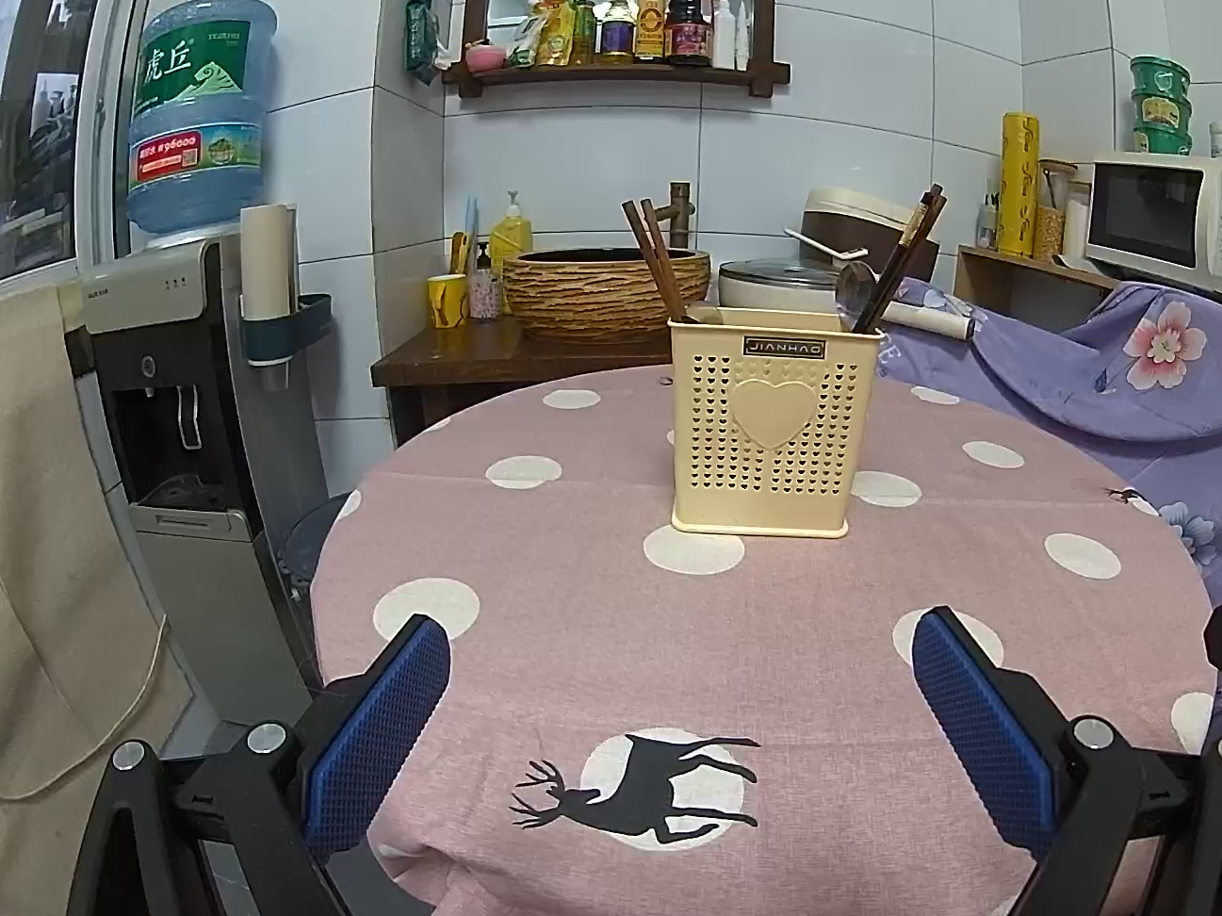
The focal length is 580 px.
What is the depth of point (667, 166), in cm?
122.1
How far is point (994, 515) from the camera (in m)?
0.457
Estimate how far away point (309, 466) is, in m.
0.929
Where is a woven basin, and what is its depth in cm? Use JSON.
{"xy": [571, 293], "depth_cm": 90.0}
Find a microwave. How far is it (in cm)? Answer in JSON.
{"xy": [1152, 217], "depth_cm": 77.5}
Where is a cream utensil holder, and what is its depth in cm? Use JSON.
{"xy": [770, 391], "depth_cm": 38.3}
